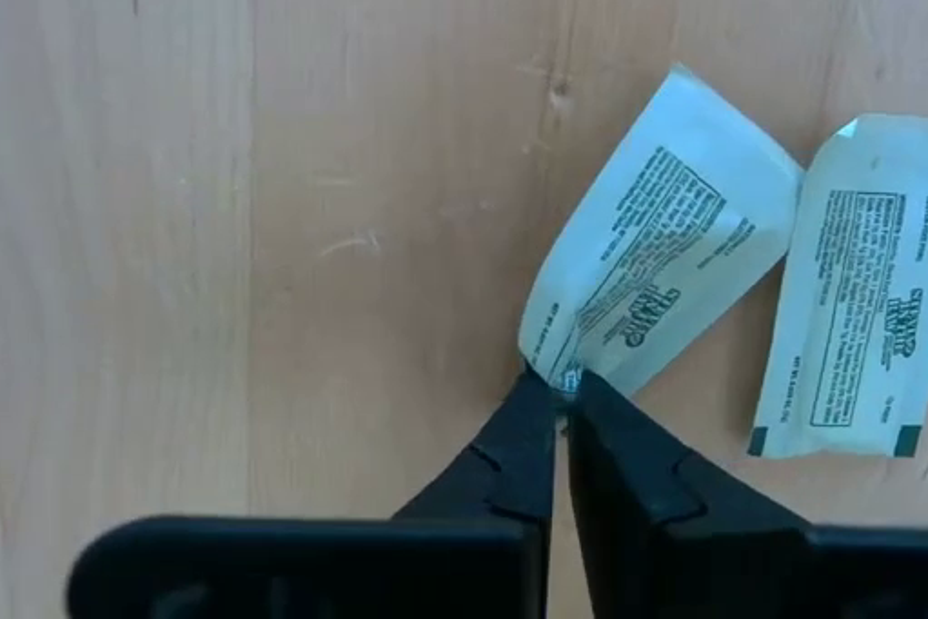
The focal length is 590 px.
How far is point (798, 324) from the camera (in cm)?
9.9
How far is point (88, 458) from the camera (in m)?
0.104
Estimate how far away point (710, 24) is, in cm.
8.7
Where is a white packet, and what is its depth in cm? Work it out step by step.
Pixel: (898, 184)
Opposite edges: (830, 449), (913, 118)
Apparent span = √((913 - 830)² + (449 - 118)²) = 341 px
Real span ≈ 5.8 cm
Distance = focal length × real span / apparent span = 590 × 5.8 / 341 = 10.0 cm
